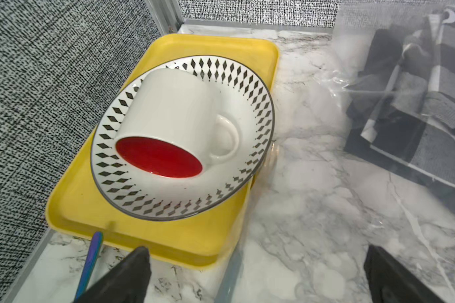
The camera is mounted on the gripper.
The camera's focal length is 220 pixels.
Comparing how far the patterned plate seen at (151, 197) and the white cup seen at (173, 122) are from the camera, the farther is the patterned plate.
